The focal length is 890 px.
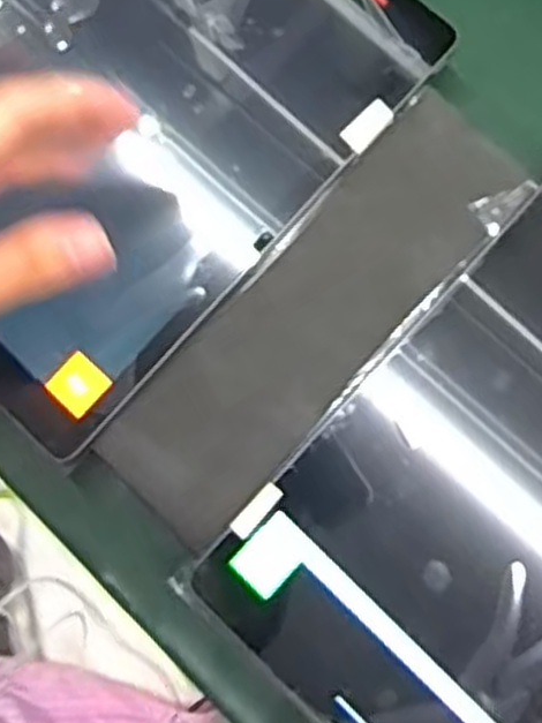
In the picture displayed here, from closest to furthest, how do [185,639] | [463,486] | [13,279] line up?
1. [13,279]
2. [463,486]
3. [185,639]

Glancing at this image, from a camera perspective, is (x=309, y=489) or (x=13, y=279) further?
(x=309, y=489)

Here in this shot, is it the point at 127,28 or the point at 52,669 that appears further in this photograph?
the point at 52,669

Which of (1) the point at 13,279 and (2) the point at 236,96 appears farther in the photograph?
(2) the point at 236,96

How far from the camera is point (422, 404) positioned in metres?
0.372

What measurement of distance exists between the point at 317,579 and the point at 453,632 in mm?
57

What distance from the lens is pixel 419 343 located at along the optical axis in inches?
14.75

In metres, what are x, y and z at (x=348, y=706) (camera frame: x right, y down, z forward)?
(0.031, 0.133, 0.370)

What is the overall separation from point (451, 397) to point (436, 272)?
0.054m

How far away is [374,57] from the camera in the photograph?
0.380 metres

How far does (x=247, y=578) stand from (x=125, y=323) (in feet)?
0.376

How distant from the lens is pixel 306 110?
15.05 inches

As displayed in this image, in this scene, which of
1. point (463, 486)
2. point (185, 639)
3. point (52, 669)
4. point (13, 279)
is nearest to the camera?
point (13, 279)

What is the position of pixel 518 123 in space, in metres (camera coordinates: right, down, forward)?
(0.120, -0.114, 0.417)

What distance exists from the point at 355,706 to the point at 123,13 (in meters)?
0.305

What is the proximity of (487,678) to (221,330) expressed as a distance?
17.4 cm

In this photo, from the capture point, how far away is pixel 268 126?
15.03 inches

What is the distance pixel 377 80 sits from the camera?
38.1 cm

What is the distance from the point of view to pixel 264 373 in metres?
0.386

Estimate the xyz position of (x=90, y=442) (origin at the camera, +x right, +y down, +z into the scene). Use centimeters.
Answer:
(-7.5, 3.3, 37.9)

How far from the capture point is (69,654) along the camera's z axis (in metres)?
0.569

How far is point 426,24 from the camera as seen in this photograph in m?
0.384

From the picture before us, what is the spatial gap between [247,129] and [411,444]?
0.151 meters
